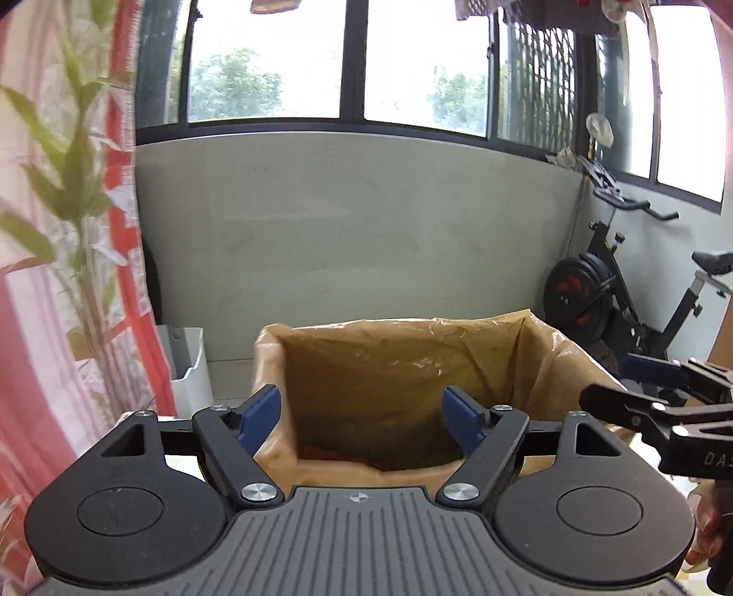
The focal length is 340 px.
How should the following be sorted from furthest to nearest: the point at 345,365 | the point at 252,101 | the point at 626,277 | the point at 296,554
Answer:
the point at 626,277
the point at 252,101
the point at 345,365
the point at 296,554

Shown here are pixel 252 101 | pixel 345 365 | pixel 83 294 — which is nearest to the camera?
pixel 345 365

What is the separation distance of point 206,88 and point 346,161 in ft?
2.306

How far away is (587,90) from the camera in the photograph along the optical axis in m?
1.451

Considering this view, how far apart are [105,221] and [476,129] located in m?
1.644

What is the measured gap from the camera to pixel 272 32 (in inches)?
42.21

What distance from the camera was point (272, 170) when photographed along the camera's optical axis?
121.3 centimetres

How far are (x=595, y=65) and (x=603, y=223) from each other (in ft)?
3.855

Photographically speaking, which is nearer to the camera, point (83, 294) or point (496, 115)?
point (83, 294)

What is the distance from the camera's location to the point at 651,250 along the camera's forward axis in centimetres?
122.2

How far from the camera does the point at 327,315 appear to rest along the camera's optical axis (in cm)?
153.5

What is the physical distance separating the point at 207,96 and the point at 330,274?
3.166 feet

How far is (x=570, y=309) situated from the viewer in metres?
1.518

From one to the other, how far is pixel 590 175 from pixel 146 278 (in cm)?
192.2

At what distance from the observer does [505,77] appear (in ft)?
4.690

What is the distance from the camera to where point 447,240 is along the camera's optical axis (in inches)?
60.71

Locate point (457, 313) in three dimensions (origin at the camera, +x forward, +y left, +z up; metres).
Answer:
(1.737, -0.512, -0.014)

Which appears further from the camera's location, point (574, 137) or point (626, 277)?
point (574, 137)

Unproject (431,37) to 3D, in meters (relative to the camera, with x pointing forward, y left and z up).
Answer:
(1.228, -0.344, 1.308)

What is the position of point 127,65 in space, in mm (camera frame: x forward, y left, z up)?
(406, 439, 464)

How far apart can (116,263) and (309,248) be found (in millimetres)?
920

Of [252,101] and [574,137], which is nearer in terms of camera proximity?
[252,101]

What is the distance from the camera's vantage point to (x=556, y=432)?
0.283ft
